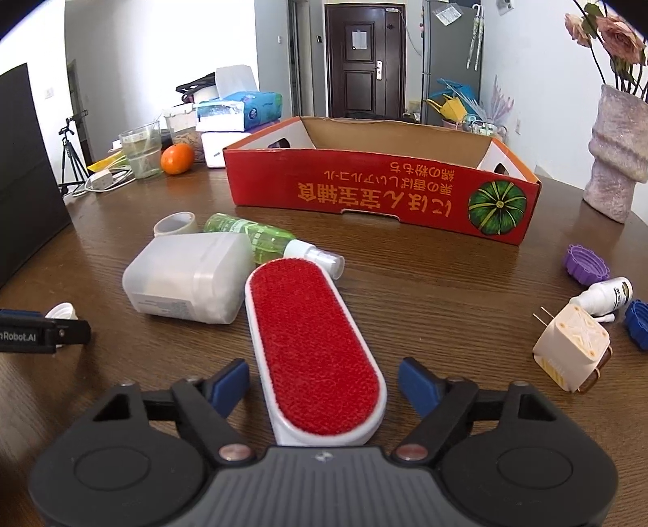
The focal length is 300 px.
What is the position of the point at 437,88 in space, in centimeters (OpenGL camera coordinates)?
(103.2, 188.4, -216.8)

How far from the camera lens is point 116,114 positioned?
251.5 cm

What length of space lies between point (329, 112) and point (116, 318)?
4.796 meters

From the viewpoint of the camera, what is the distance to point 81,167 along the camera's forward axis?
1.703 m

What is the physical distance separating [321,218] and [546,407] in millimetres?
266

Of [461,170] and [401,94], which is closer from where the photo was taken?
[461,170]

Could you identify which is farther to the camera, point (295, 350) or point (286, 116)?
point (286, 116)

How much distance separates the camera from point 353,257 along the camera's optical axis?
0.808 feet

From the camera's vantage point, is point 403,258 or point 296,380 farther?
point 403,258

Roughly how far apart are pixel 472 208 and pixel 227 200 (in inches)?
11.07

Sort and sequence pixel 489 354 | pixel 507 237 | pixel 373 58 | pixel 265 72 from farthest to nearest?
pixel 373 58, pixel 265 72, pixel 507 237, pixel 489 354

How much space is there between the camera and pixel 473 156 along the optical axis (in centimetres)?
40.0

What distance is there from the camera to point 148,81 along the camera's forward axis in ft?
7.209

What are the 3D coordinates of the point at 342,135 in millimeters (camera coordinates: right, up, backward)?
(27, 259, -448)

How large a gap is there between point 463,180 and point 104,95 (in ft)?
13.937

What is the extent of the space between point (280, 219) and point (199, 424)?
10.26 inches

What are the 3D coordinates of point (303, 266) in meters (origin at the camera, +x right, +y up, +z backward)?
(-0.014, 0.016, -0.191)

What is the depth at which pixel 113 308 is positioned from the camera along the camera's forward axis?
0.208 metres

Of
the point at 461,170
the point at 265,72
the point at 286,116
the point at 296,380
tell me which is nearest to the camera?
the point at 296,380

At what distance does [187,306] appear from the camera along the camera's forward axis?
17.7 centimetres

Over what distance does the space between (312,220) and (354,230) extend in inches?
1.79

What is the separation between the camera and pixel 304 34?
9.256 ft

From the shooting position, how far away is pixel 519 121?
4.169 feet
